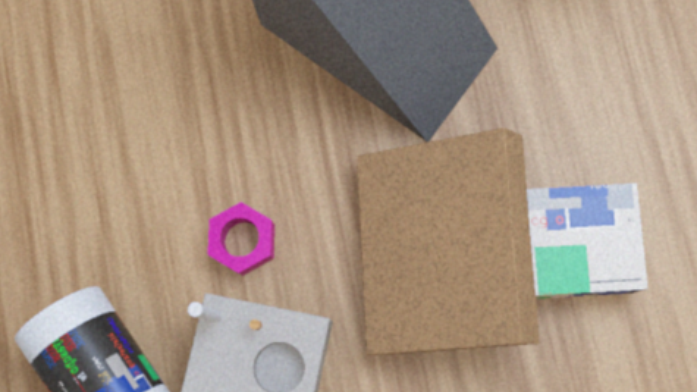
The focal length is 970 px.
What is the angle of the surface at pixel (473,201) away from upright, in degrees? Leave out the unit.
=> 59
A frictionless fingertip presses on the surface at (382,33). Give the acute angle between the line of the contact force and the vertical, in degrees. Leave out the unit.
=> 57
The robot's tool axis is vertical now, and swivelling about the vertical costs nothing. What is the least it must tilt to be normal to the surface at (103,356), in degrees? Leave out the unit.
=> 30
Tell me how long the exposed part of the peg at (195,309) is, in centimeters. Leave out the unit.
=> 5.2
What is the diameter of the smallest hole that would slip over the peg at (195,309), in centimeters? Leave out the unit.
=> 0.6
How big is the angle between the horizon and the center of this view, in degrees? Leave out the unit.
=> 79
